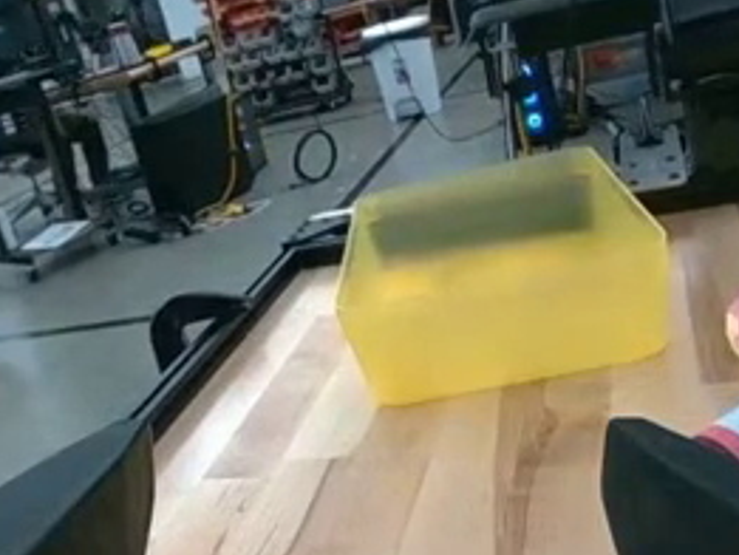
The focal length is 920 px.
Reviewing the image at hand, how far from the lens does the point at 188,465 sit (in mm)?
530

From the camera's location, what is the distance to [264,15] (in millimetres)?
5643

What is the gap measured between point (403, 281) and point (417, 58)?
5.199 meters

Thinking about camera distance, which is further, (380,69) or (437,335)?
(380,69)

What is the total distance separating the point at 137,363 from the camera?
3222mm

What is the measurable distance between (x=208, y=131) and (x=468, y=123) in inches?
60.18

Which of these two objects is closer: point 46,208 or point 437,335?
point 437,335

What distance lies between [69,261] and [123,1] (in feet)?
5.728

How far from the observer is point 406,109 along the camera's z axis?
5.846 metres

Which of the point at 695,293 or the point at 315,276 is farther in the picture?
the point at 315,276

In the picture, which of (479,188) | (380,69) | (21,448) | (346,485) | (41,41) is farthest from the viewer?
(380,69)

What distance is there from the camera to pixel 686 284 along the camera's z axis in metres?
0.604

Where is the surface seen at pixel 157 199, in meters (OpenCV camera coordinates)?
(-1.138, -0.414, 4.826)

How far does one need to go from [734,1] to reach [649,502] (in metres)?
0.648

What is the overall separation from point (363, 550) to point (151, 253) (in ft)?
13.968

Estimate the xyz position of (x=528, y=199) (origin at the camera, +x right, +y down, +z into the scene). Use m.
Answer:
(0.125, -0.062, 0.748)

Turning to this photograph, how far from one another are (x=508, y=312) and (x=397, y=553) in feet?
0.526

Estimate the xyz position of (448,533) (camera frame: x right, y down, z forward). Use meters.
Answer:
(0.034, 0.114, 0.411)

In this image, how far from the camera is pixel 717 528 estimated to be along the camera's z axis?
0.279ft

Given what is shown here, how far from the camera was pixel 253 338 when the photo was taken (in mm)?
695

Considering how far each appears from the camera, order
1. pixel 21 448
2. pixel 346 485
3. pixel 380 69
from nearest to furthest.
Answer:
pixel 346 485
pixel 21 448
pixel 380 69

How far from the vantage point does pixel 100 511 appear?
83 millimetres

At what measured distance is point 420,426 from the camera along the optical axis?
0.510 metres
